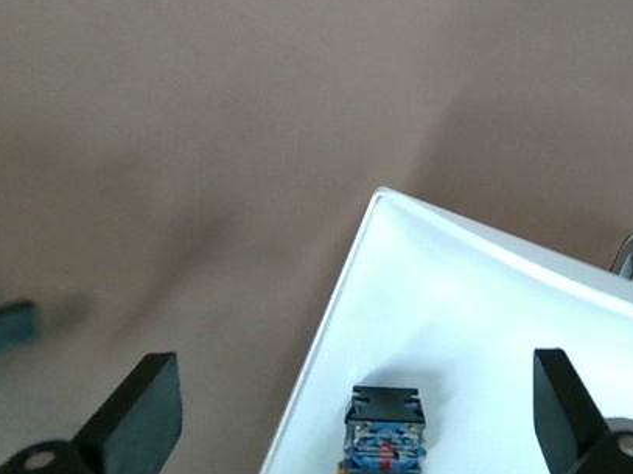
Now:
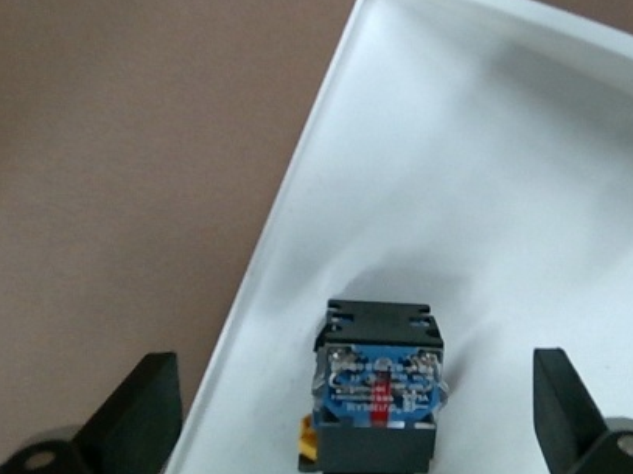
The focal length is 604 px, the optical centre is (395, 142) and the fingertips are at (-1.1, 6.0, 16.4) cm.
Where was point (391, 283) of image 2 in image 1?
[393, 375]
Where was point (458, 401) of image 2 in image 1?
[435, 452]
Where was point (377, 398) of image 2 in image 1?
[383, 454]
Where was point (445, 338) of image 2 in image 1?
[427, 414]
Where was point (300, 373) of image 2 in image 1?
[335, 433]
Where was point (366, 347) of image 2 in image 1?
[376, 423]
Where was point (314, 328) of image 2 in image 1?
[344, 405]
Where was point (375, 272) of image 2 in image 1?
[383, 368]
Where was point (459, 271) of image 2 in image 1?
[438, 367]
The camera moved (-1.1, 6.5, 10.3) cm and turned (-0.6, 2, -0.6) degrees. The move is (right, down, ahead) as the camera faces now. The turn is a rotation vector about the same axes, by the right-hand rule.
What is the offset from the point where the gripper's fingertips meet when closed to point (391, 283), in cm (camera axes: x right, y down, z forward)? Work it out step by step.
Same point in image 1: (393, 375)
Lens distortion: small
Without the rotation = (393, 375) rotated by (0.6, -2, 0.6) degrees = (370, 368)
Shift in y = 368 − 283 = 85 px
Pixels from centre = 368 − 142 = 226 px
Depth = (focal length × move down − pixels from centre × move ahead) ÷ shift = (604 × 6.5 − 226 × 10.3) ÷ 85 = (3926 − 2327.8) ÷ 85 = 1598.2 ÷ 85 = 18.8 cm
Right of the camera = (x − centre x) × depth ÷ focal length = (391 − 395) × 18.8 ÷ 604 = -0.1 cm
Down from the camera = (y − centre y) × depth ÷ focal length = (283 − 142) × 18.8 ÷ 604 = 4.4 cm
From the fingertips = (right, down, depth) − fingertips = (-0.1, 4.4, 18.8) − (-1.1, 6.0, 16.4) = (1.0, -1.6, 2.4) cm
Would closing now pinch that exact spot? no
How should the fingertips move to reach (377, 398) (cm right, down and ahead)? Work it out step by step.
Same point in image 1: (383, 454)
Lens distortion: small
Without the rotation = (383, 454) rotated by (0.6, -2, 0.6) degrees = (359, 446)
Shift in y = 446 − 398 = 48 px
Pixels from centre = 446 − 142 = 304 px
Depth = (focal length × move down − pixels from centre × move ahead) ÷ shift = (604 × 6.5 − 304 × 10.3) ÷ 48 = (3926 − 3131.2) ÷ 48 = 794.8 ÷ 48 = 16.6 cm
Right of the camera = (x − centre x) × depth ÷ focal length = (377 − 395) × 16.6 ÷ 604 = -0.5 cm
Down from the camera = (y − centre y) × depth ÷ focal length = (398 − 142) × 16.6 ÷ 604 = 7.0 cm
From the fingertips = (right, down, depth) − fingertips = (-0.5, 7.0, 16.6) − (-1.1, 6.0, 16.4) = (0.6, 1.0, 0.2) cm
Would closing now pinch that exact spot? maybe
